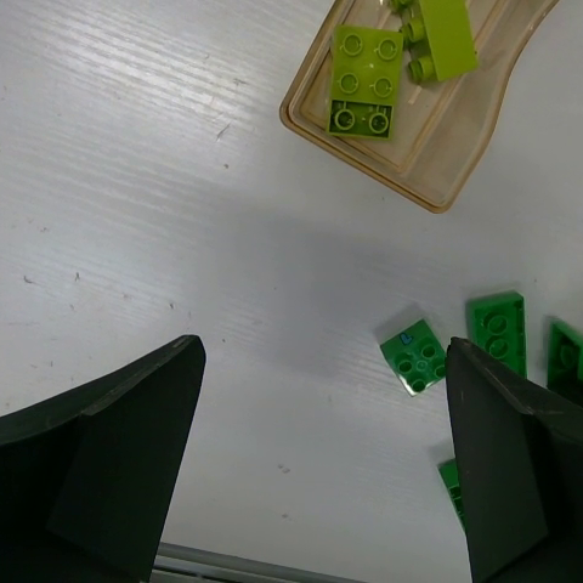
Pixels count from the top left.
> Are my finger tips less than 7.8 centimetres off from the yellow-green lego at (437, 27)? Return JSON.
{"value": false}
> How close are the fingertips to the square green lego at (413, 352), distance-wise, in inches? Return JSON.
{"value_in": 5.5}
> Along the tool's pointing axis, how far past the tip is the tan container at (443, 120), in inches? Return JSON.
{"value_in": 5.8}
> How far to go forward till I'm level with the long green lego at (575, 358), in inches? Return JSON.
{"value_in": 2.6}
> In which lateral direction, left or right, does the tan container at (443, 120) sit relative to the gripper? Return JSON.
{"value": "right"}
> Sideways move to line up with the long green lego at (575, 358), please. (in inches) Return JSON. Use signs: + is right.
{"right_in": 5.7}
